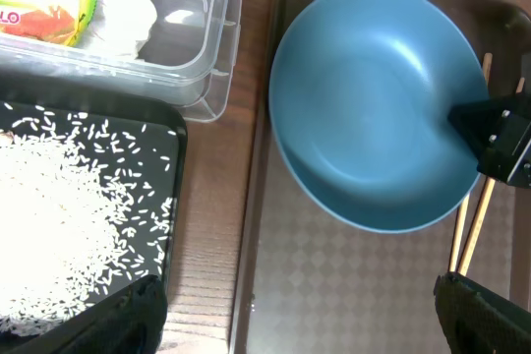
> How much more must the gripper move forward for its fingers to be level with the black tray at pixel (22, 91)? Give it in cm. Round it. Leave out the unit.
16
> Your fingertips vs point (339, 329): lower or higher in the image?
higher
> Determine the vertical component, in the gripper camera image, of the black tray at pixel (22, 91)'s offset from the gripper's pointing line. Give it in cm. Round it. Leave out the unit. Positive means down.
-3
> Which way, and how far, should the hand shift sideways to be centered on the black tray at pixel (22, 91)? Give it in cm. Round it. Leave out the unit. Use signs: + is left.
+20
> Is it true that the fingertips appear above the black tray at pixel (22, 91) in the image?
no
